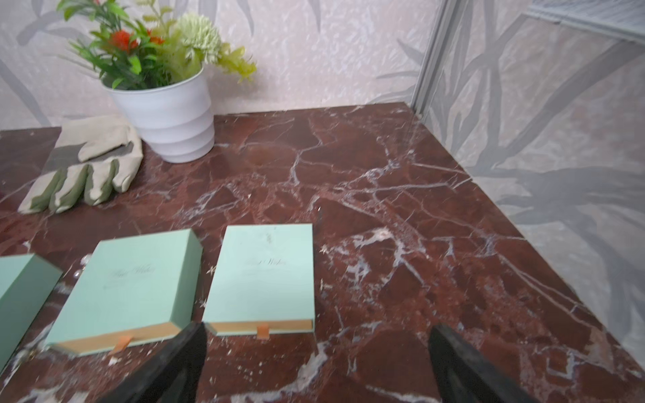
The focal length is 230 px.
Prompt: 130mm forward along the gripper axis — would that still leave it short of the mint cardboard drawer box @ (133, 293)? Return a boolean.
Response: false

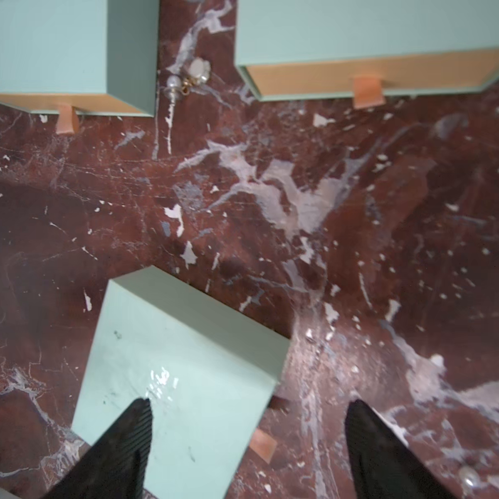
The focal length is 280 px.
Prompt: 210mm forward along the gripper axis — would that still leave it short of the mint cardboard drawer box @ (45, 53)? Return a boolean.
Response: false

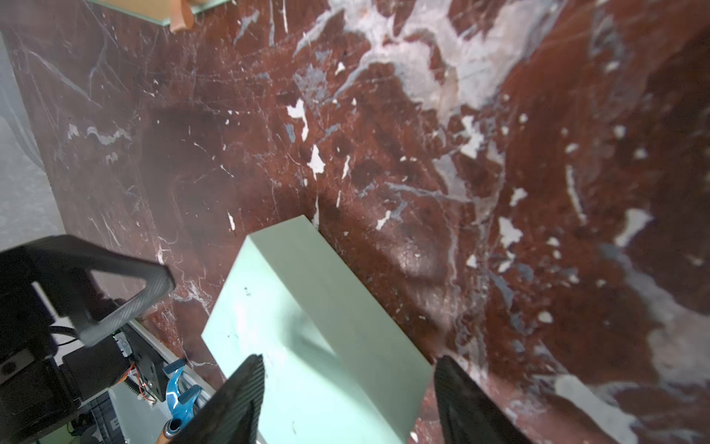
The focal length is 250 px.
Prompt: 40mm forward along the gripper axis — would that still leave it short of the marble @ (484, 142)? Return a boolean.
Response: false

